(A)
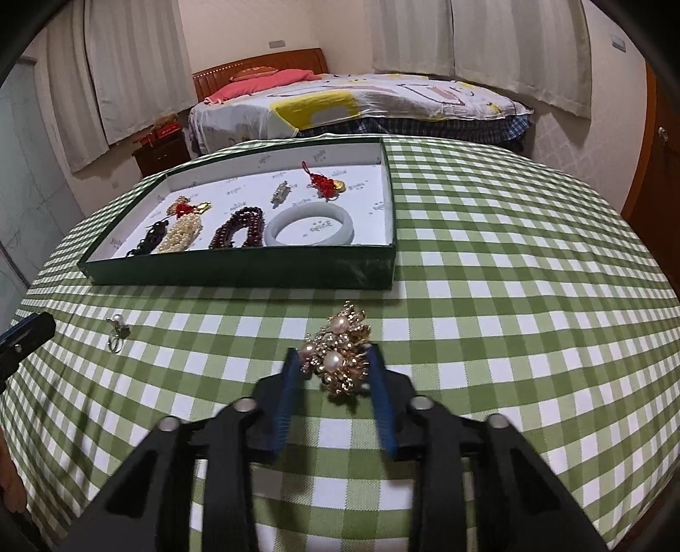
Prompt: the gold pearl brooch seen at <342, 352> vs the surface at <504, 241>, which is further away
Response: The surface at <504, 241>.

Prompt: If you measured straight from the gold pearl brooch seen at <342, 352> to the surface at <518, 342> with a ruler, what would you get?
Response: Roughly 102 mm.

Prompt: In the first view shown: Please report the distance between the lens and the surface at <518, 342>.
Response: Roughly 120 mm.

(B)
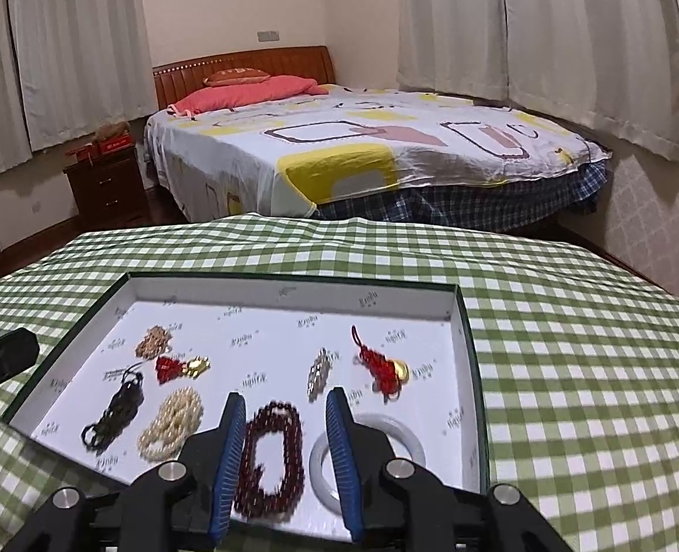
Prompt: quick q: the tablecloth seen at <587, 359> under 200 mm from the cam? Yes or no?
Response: No.

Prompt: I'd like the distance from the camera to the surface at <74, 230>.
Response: Roughly 1867 mm.

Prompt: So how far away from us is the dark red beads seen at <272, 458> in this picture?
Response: Roughly 196 mm.

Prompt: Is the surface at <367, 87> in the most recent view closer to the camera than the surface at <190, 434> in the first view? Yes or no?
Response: No.

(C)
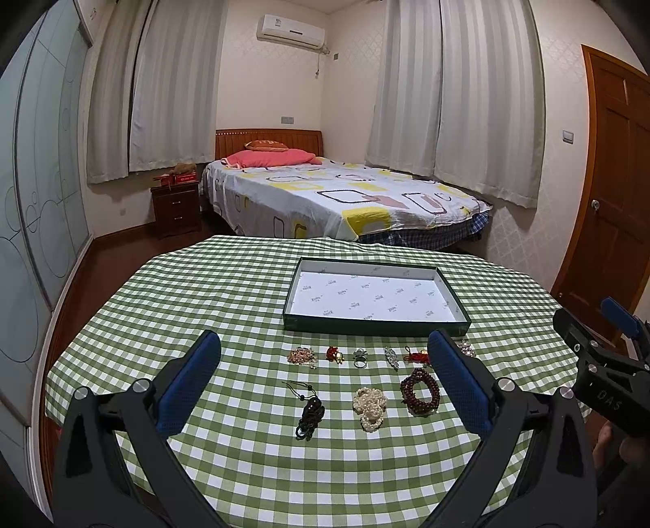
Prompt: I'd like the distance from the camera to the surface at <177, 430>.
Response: Roughly 62 mm.

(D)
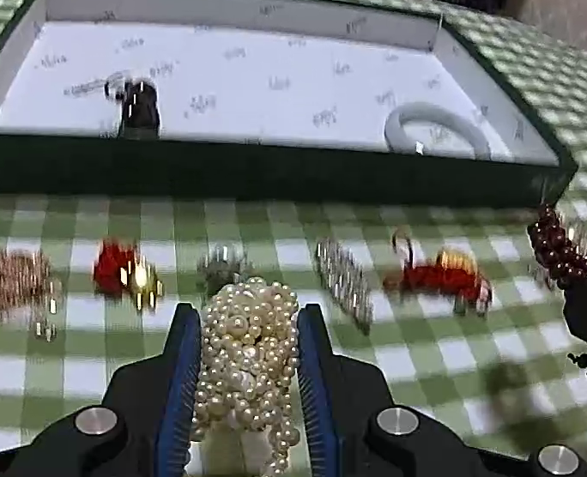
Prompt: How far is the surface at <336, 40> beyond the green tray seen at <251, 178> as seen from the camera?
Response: Roughly 168 mm.

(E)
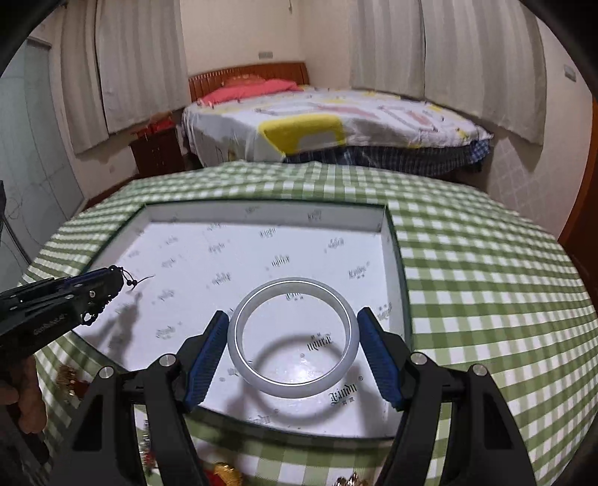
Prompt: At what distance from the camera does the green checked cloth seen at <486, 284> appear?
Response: Roughly 173 mm.

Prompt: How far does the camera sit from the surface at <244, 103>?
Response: Roughly 1280 mm.

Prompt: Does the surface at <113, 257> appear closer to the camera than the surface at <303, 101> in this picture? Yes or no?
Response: Yes.

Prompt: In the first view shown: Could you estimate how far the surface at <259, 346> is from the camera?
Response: Roughly 141 mm.

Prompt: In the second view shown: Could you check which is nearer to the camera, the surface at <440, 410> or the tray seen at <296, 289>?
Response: The surface at <440, 410>.

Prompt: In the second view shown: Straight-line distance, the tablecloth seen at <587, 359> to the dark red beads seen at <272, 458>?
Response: Roughly 278 mm.

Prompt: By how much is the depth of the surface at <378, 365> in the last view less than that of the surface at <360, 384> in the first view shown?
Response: 30 mm.

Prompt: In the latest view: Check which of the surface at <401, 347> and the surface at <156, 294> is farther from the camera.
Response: The surface at <156, 294>.

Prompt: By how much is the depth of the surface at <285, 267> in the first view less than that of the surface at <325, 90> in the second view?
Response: 1959 mm.

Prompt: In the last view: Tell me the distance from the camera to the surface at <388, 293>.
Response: Roughly 180 mm.

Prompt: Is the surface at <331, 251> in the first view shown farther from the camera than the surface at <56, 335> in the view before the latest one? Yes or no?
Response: No.

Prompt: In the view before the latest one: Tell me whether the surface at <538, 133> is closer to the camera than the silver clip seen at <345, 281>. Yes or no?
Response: No.

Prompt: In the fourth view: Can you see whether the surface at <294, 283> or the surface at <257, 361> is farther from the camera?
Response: The surface at <294, 283>.

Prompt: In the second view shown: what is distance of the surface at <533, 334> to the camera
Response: Roughly 291 mm.

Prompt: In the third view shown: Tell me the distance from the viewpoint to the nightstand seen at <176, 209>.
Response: Roughly 1933 mm.

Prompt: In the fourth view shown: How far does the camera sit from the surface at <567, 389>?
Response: Roughly 202 mm.

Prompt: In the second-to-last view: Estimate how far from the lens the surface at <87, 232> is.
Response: Roughly 214 mm.

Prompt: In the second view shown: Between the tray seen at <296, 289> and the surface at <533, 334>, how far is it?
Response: Roughly 222 mm.

